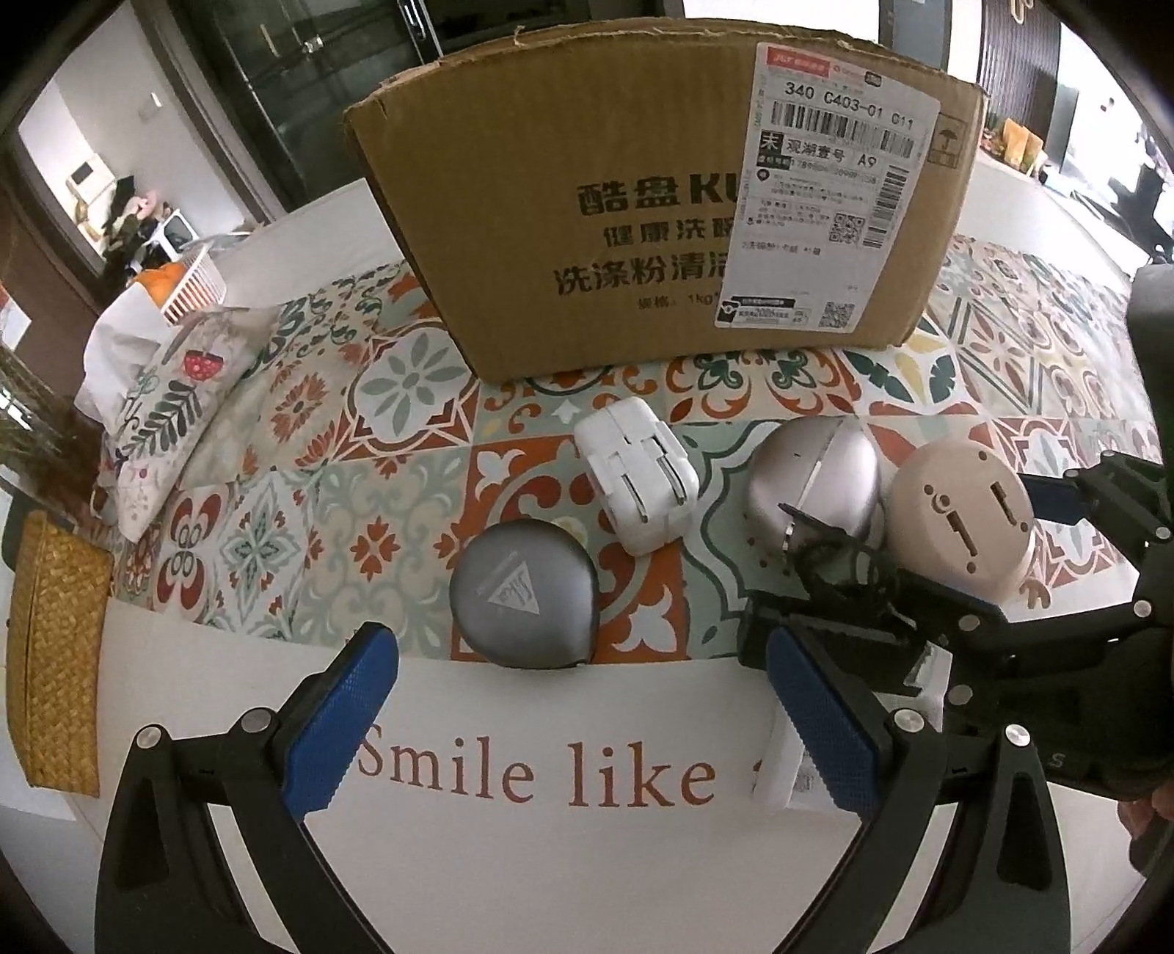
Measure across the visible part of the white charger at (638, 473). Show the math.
Actual size ≈ 3.1 cm
Opposite edges: (598, 494), (684, 451)
Size in the image = √((684 - 598)² + (494 - 451)²) = 96 px
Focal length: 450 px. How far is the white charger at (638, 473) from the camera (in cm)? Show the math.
Distance = focal length · actual size / size in the image = 450 · 3.1 / 96 = 14.5 cm
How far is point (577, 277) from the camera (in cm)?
16.2
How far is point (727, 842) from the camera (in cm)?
12.4
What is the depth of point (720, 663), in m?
0.154
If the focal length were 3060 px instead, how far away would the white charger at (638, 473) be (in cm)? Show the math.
Distance = focal length · actual size / size in the image = 3060 · 3.1 / 96 = 98.8 cm
